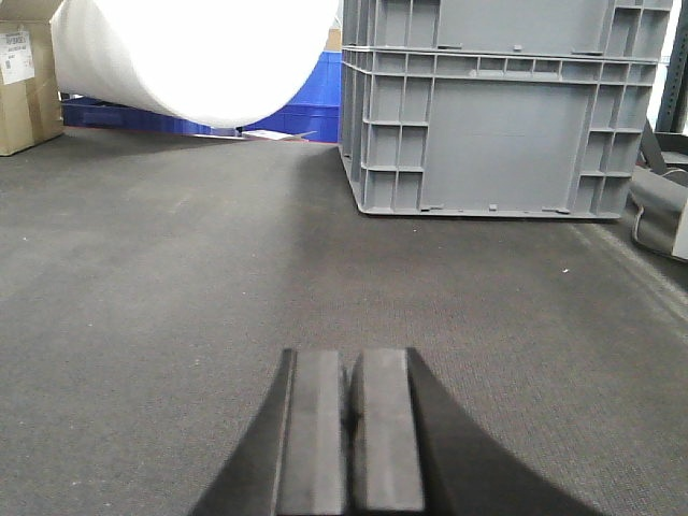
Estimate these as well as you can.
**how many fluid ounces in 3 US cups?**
24 fluid ounces

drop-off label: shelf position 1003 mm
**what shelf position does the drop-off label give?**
1003 mm

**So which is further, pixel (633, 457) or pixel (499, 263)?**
pixel (499, 263)

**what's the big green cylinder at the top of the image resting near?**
It's white, not green; it's near something blue.

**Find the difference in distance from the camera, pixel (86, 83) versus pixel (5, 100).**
8.0 inches

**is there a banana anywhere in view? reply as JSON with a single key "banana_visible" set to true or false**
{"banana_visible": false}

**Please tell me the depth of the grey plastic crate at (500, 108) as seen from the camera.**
29.2 inches

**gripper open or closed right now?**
The gripper looks closed, with its fingers nearly touching.

